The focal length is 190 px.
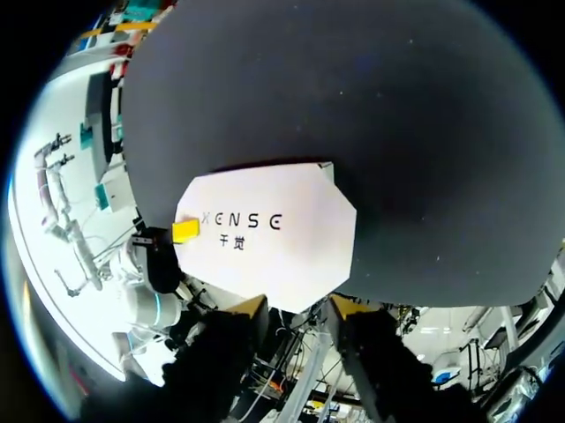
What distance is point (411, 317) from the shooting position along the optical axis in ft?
3.659

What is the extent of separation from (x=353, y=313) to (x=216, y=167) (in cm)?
27.5

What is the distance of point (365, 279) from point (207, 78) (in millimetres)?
394

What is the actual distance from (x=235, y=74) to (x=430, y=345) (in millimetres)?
2367

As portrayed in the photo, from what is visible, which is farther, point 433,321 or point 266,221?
point 433,321

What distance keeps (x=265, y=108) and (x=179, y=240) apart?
0.680 feet

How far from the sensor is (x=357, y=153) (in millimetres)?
179

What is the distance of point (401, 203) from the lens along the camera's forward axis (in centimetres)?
18.2

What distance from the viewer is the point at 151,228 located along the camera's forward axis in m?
0.242

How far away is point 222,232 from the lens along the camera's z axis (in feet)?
0.684

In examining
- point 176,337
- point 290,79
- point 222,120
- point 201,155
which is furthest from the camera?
point 176,337

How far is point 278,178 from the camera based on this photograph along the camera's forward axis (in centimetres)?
18.3

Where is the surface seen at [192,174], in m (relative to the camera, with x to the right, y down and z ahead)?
(-0.190, -0.097, 0.295)

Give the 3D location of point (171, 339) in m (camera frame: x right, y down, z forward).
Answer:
(-1.748, 1.605, 1.800)

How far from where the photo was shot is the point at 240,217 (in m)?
0.200

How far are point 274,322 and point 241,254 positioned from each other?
4.748 ft

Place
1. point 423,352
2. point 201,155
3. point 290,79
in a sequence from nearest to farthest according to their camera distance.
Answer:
point 290,79
point 201,155
point 423,352

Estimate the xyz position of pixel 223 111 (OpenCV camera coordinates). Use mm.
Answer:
(-103, -165, 213)

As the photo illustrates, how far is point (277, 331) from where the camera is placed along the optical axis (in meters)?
1.356

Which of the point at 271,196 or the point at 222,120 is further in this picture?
the point at 222,120

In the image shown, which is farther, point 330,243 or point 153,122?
point 153,122

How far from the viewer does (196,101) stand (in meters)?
0.220

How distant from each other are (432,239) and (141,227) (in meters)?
2.060
